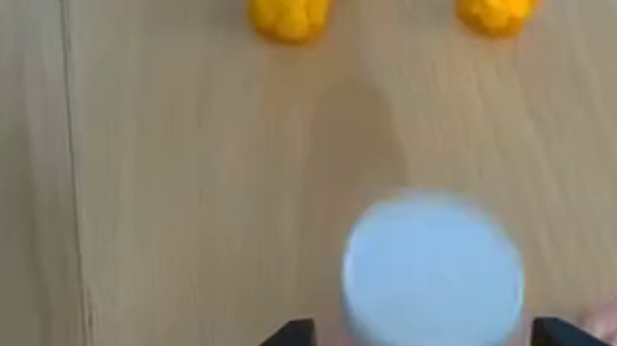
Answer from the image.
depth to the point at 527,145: 17 cm
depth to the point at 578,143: 17 cm
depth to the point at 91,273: 15 cm
